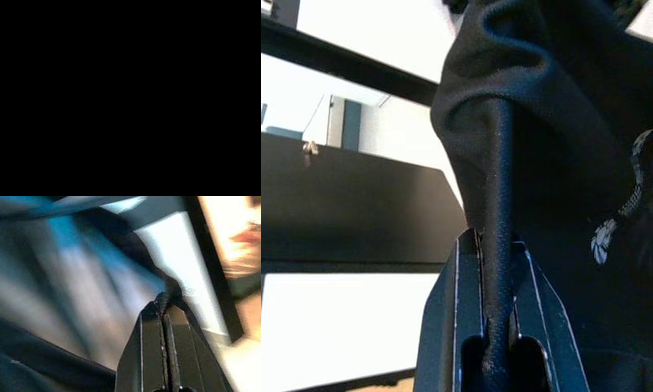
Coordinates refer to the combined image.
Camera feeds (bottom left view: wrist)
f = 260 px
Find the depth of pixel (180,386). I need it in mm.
about 67 millimeters

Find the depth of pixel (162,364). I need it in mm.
about 73 millimeters

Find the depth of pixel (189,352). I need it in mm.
about 74 millimeters

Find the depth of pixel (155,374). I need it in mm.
about 70 millimeters

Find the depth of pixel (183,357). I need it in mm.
about 73 millimeters

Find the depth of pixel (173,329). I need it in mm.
about 82 millimeters

